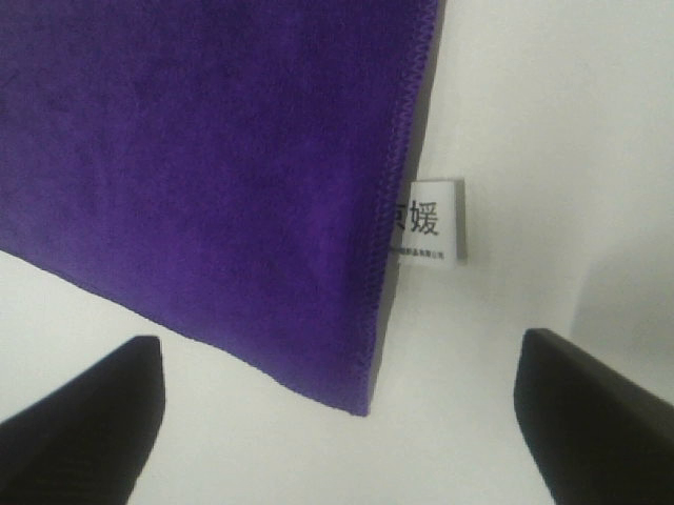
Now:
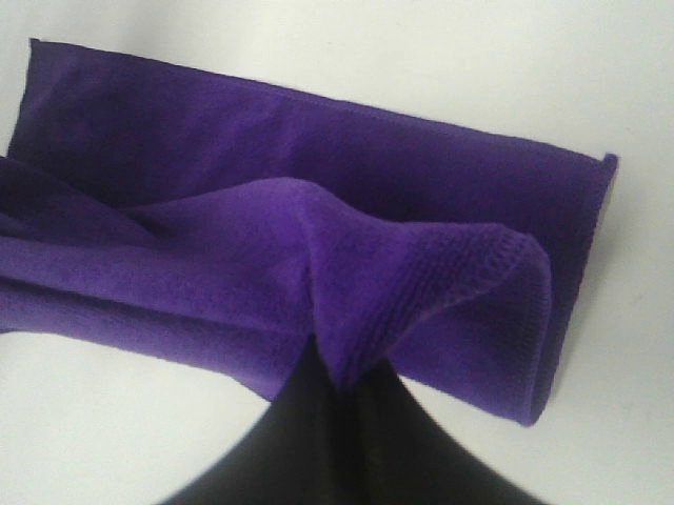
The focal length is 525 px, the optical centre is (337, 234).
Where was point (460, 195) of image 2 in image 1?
out of view
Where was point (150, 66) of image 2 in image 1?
out of view
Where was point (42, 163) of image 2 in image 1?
out of view
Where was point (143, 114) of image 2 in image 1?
out of view
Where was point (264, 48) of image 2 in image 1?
out of view
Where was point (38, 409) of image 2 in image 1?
out of view
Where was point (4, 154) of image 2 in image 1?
out of view
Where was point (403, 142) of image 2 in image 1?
out of view
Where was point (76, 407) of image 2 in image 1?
out of view
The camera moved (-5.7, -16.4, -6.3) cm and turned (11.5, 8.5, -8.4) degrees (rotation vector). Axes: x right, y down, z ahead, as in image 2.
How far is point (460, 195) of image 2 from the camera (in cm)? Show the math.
Same point in image 1: out of view, so can't triangulate
Depth by eye ≈ 21.4 cm
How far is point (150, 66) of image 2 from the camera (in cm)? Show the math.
Same point in image 1: out of view, so can't triangulate
Depth by eye ≈ 27.5 cm
